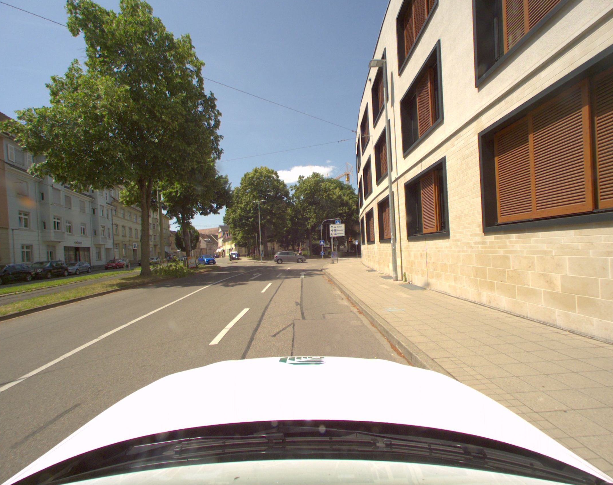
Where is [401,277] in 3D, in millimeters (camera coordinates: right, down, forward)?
(3772, 1379, 11076)

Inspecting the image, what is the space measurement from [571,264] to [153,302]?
9.56 meters

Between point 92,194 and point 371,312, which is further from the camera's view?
point 92,194

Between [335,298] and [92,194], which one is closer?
[335,298]

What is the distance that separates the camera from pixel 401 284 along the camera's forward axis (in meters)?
9.92

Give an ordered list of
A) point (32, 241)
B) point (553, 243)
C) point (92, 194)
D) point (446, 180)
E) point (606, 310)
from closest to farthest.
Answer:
point (606, 310) → point (553, 243) → point (446, 180) → point (32, 241) → point (92, 194)

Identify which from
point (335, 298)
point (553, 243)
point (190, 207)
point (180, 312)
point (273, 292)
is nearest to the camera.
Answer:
point (553, 243)

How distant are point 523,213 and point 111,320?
8542 mm

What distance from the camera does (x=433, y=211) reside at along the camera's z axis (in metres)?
8.56

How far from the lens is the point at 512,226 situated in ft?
16.7

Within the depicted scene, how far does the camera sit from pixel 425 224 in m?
9.24

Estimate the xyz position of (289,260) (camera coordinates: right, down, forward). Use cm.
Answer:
(-220, 222, 3517)

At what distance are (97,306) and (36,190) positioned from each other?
32.9m

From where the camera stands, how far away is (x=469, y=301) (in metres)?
6.36

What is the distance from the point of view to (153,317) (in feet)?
20.2

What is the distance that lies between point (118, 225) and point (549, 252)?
61184 mm

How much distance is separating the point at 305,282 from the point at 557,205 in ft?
32.6

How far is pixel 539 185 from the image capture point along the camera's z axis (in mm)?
4758

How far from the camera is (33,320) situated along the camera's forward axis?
611 cm

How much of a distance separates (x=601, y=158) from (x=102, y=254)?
2165 inches

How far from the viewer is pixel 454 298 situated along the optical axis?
6.77 metres

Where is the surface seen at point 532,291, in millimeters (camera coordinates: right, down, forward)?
(3788, 813, 4742)

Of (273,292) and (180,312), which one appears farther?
(273,292)
